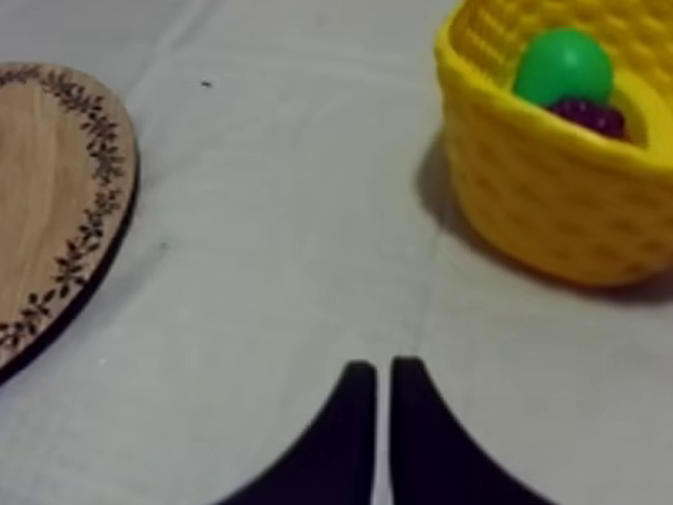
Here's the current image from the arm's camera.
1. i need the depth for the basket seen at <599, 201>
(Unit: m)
I'd say 0.268 meters.
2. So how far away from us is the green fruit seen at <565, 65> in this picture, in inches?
14.4 inches, roughly.
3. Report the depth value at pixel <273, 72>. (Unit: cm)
It's roughly 44.6 centimeters from the lens.
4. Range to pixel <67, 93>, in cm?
It's 41.7 centimeters away.
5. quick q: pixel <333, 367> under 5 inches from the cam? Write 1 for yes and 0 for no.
0
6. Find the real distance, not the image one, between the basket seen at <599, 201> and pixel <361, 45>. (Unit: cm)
About 26.4 centimeters, straight-line.
